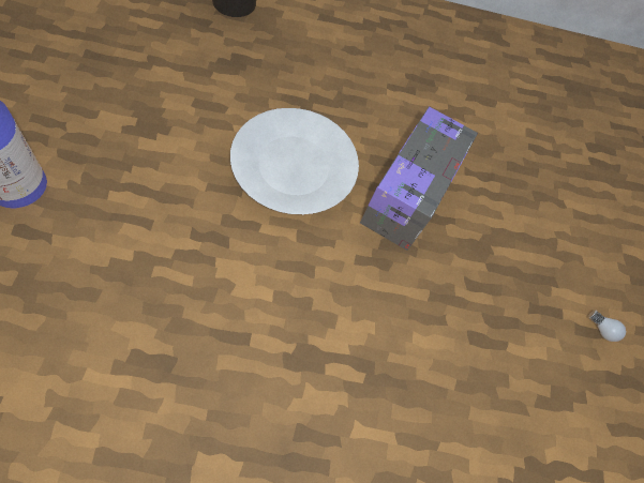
Prompt: Guess how far the bulb seen at 608,327 is from the lens. No need to be exact. Spell it out.
Response: Twenty-one inches

Prompt: Give me the direct distance from the bulb seen at 608,327 to the plate seen at 294,161. No need to be exact. Spell it out.
Response: Fifteen inches

Prompt: Between the box seen at 418,178 and the spot at pixel 276,59, which is at greater depth?
Response: The spot at pixel 276,59

Prompt: need distance the box seen at 418,178 to the spot at pixel 317,167
No need to be exact. Spell it out.
Response: Five inches

Prompt: what is distance between the spot at pixel 421,205 and the spot at pixel 244,160
No need to be exact. Spell it out.
Response: Eight inches

Prompt: What is the depth value of the plate seen at 294,161? No need to be exact. Spell it out.
Response: Twenty-three inches

